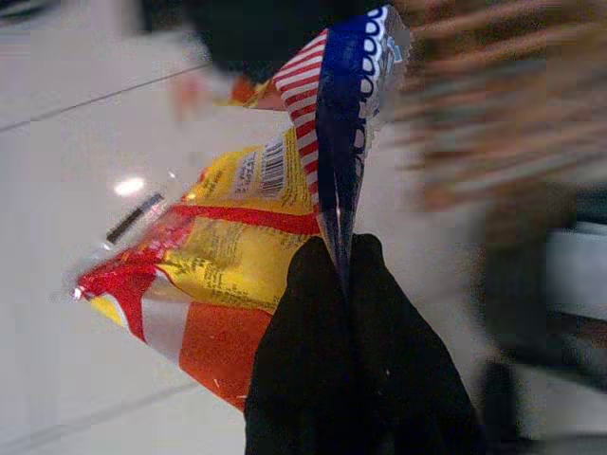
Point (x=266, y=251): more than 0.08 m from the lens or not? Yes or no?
Yes.
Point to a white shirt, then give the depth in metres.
No white shirt in view, so I can't say.
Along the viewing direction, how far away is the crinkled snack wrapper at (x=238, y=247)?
0.138 m.
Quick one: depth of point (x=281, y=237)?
0.131 m.
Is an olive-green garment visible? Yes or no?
No.
